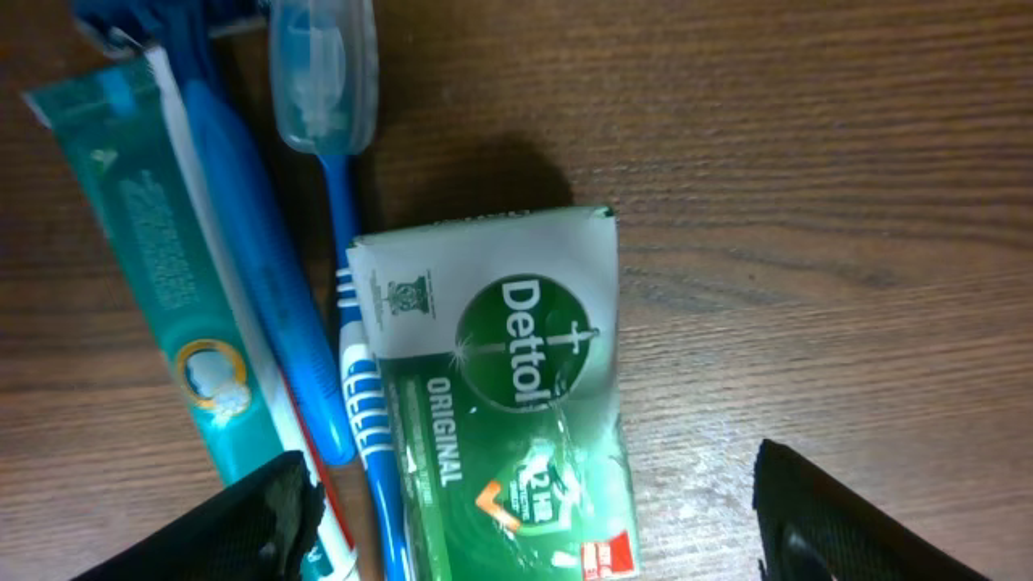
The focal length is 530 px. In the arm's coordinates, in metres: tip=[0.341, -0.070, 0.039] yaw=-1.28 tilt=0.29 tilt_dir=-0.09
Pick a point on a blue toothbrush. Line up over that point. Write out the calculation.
Blue toothbrush: pixel (325, 33)
Where the gripper would land: (504, 448)
Gap right in the picture ≈ -0.034 m
Gap up in the picture ≈ 0.081 m
Picture right, in the arm's axes = (cos(yaw), sin(yaw)) = (cos(-1.28), sin(-1.28)) = (0.287, -0.958)
Picture up, in the arm's axes = (-sin(yaw), cos(yaw)) = (0.958, 0.287)
Move = gap right × picture right + gap up × picture up = -0.034 × (0.287, -0.958) + 0.081 × (0.958, 0.287) = (0.068, 0.056) m
Target = tip + move = (0.341, -0.070) + (0.068, 0.056) = (0.409, -0.014) m
Distance to move = √(0.068² + 0.056²) = 0.088 m
Lined up already (within 0.02 m)? 0.088 ≥ 0.02, so no
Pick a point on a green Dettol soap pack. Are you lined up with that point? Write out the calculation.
Green Dettol soap pack: pixel (486, 291)
Where the gripper would land: (504, 448)
Gap right in the picture ≈ -0.003 m
Gap up in the picture ≈ 0.032 m
Picture right, in the arm's axes = (cos(yaw), sin(yaw)) = (cos(-1.28), sin(-1.28)) = (0.287, -0.958)
Picture up, in the arm's axes = (-sin(yaw), cos(yaw)) = (0.958, 0.287)
Move = gap right × picture right + gap up × picture up = -0.003 × (0.287, -0.958) + 0.032 × (0.958, 0.287) = (0.030, 0.012) m
Target = tip + move = (0.341, -0.070) + (0.030, 0.012) = (0.371, -0.058) m
Distance to move = √(0.030² + 0.012²) = 0.032 m
Lined up (within 0.02 m)? 0.032 ≥ 0.02, so no
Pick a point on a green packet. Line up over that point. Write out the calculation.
Green packet: pixel (113, 113)
Where the gripper would land: (504, 448)
Gap right in the picture ≈ -0.082 m
Gap up in the picture ≈ 0.068 m
Picture right, in the arm's axes = (cos(yaw), sin(yaw)) = (cos(-1.28), sin(-1.28)) = (0.287, -0.958)
Picture up, in the arm's axes = (-sin(yaw), cos(yaw)) = (0.958, 0.287)
Move = gap right × picture right + gap up × picture up = -0.082 × (0.287, -0.958) + 0.068 × (0.958, 0.287) = (0.042, 0.098) m
Target = tip + move = (0.341, -0.070) + (0.042, 0.098) = (0.383, 0.028) m
Distance to move = √(0.042² + 0.098²) = 0.107 m
Lined up already (within 0.02 m)? 0.107 ≥ 0.02, so no
